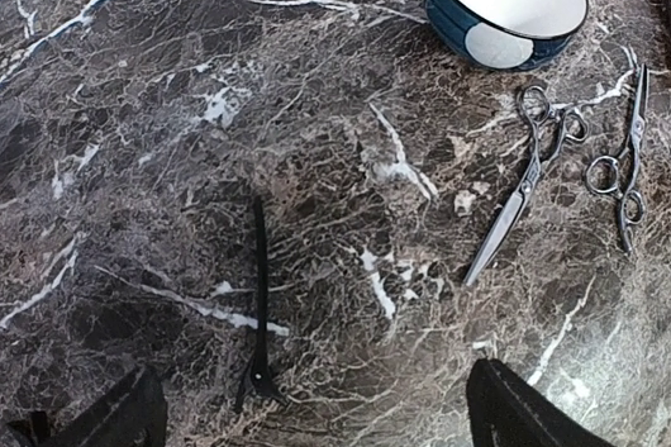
Q1. Which way could the silver scissors at x=629, y=199 slide in the image and risk hitting the black textured stick at x=256, y=379, right or left?
A1. left

Q2. Which way should the gripper drift, right or left, to steer clear of the silver scissors at x=629, y=199?
A2. left

